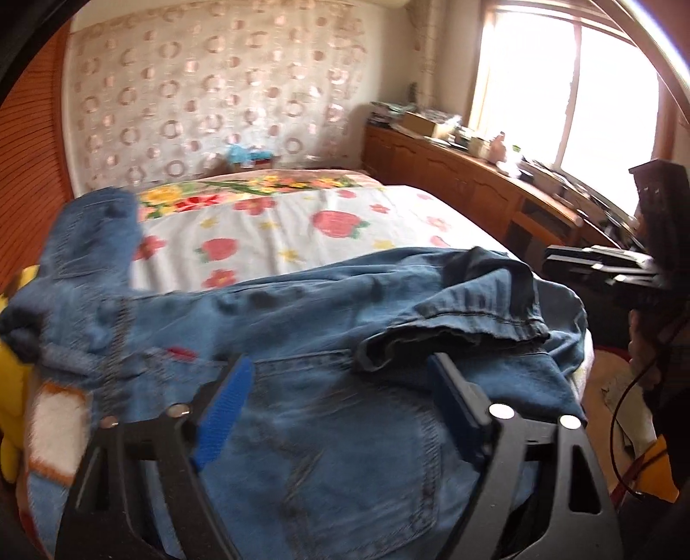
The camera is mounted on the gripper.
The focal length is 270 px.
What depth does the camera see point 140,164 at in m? 1.33
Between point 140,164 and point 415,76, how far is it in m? 2.26
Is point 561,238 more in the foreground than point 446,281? Nope.
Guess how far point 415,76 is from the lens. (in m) 1.64
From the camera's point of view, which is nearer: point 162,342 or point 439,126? point 162,342
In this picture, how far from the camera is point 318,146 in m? 1.86
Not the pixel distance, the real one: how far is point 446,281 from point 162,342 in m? 0.24
